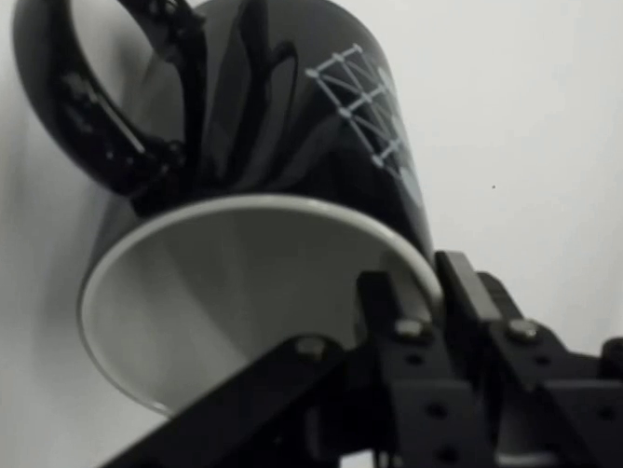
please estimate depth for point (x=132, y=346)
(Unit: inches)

About 6.9 in.

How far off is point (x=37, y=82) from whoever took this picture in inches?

About 5.0 in.

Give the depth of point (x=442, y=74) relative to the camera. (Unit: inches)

About 13.0 in.

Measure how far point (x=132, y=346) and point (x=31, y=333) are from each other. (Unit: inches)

About 2.0 in.

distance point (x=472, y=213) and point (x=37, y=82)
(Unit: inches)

About 11.0 in.

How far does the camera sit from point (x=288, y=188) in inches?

About 5.4 in.

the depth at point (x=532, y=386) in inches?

About 4.4 in.

